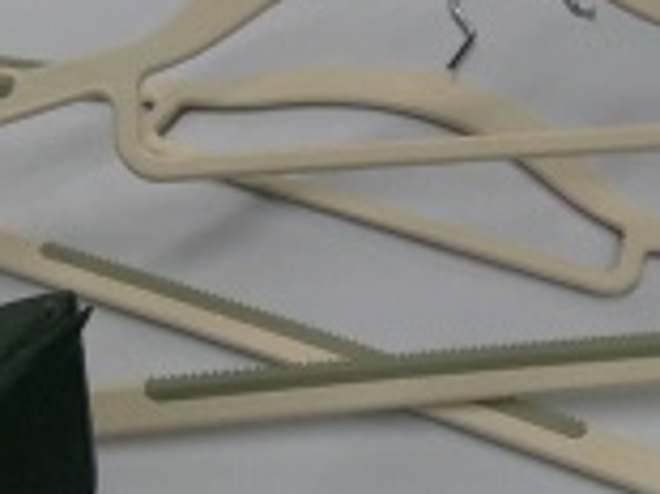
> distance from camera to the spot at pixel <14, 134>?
29.1 cm from the camera.
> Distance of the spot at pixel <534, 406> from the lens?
Somewhere near 22.0 cm.
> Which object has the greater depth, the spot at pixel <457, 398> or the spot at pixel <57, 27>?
The spot at pixel <57, 27> is further away.
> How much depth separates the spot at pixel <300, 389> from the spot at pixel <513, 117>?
It's 7.3 cm deeper.
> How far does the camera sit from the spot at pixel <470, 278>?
Depth: 25.2 cm.
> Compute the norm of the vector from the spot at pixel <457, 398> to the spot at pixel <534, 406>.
Straight line: 1.9 cm.
